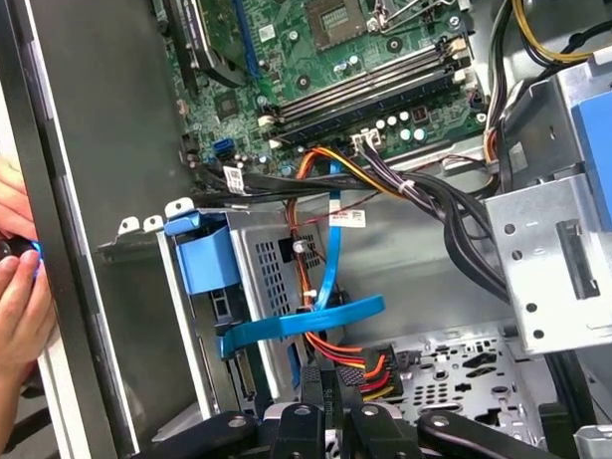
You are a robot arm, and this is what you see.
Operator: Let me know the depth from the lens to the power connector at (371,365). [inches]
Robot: 7.3
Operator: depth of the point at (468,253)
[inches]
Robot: 7.5
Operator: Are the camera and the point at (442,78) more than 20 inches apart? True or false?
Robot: false
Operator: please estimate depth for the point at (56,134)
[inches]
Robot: 8.3
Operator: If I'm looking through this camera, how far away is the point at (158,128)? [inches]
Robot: 12.8
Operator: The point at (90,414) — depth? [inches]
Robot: 8.0
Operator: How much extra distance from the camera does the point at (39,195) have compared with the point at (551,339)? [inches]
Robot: 2.5
